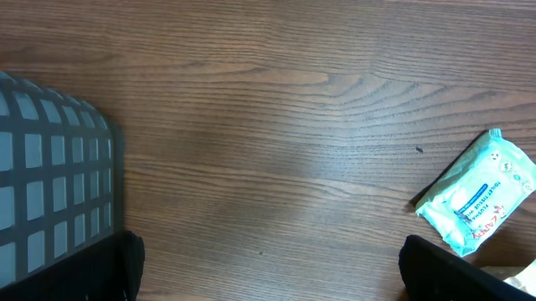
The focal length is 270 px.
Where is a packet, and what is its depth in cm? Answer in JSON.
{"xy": [475, 196], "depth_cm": 27.8}
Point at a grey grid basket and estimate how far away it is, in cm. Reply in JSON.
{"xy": [59, 206], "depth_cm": 21.5}
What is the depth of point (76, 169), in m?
0.24
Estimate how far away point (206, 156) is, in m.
0.33
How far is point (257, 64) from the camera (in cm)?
31.9
